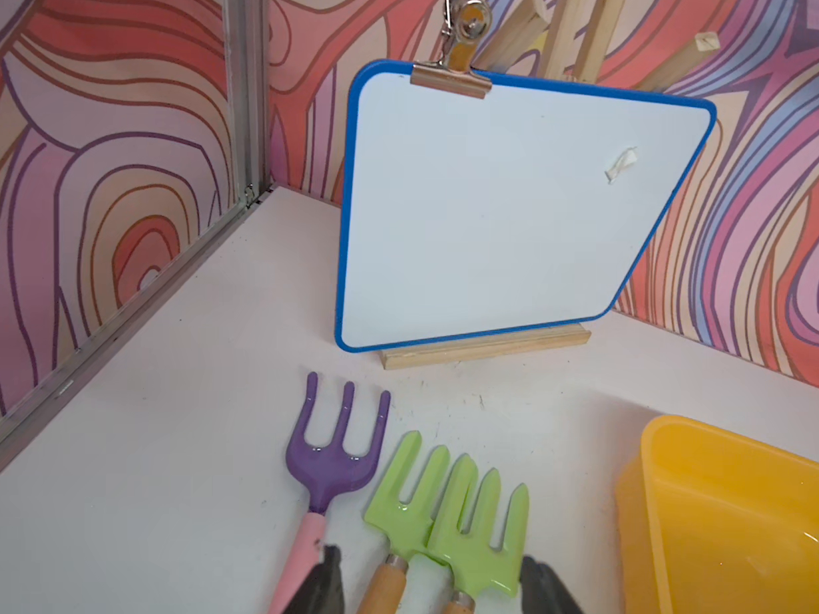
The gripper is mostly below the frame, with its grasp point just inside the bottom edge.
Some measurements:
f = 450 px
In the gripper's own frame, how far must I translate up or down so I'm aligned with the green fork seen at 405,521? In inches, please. Down: 7.0 in
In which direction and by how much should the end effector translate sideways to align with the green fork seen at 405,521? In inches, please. Left: 0.6 in
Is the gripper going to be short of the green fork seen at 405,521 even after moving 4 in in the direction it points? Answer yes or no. Yes
